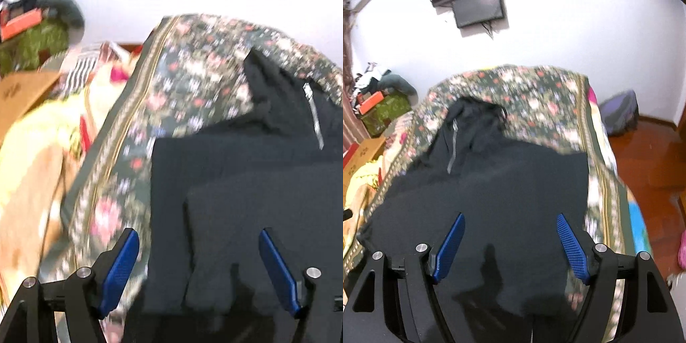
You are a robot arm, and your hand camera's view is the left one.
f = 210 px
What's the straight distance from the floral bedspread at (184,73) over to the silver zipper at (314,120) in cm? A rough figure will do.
~30 cm
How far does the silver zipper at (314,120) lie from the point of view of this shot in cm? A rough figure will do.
Depth: 27 cm.
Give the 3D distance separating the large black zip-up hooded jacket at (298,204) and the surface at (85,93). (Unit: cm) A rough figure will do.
About 45 cm.
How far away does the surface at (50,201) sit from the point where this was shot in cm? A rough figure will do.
I'd estimate 25 cm.
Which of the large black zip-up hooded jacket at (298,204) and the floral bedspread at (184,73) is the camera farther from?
The floral bedspread is the farther one.
